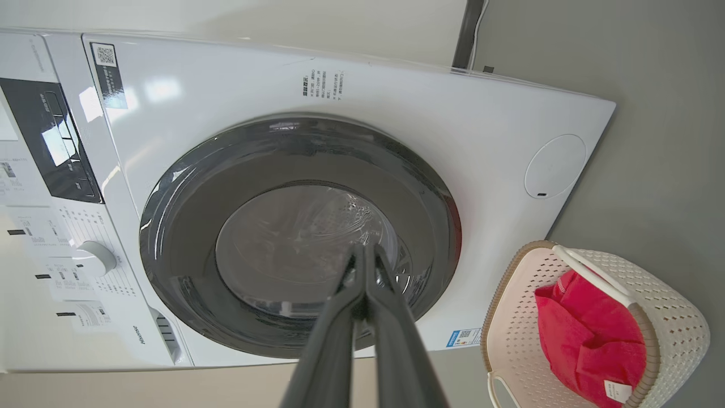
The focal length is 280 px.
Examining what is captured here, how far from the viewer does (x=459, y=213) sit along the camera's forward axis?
0.430 m

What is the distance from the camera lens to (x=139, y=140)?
322 millimetres

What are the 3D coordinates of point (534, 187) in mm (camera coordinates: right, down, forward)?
(271, -24, 426)

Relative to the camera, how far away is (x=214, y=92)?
1.014 ft

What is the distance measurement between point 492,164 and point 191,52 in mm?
393

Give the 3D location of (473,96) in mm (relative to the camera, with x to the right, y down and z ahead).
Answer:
(139, -132, 339)

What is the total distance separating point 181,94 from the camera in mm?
300

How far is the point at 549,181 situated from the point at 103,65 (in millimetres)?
590

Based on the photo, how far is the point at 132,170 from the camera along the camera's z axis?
341 mm

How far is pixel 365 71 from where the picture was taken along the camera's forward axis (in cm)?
31.9

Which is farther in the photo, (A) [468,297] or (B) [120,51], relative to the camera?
(A) [468,297]

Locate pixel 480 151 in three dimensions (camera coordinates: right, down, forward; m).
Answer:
(0.166, -0.071, 0.382)

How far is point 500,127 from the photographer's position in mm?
366

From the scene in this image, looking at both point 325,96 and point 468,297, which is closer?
point 325,96

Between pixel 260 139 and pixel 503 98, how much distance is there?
0.982 ft

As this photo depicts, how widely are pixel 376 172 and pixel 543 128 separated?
0.793 ft

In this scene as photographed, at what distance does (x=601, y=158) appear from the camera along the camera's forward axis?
400 millimetres

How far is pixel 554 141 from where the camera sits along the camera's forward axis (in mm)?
388

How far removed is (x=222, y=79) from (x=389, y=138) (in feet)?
0.645

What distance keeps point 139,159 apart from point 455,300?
1.852ft
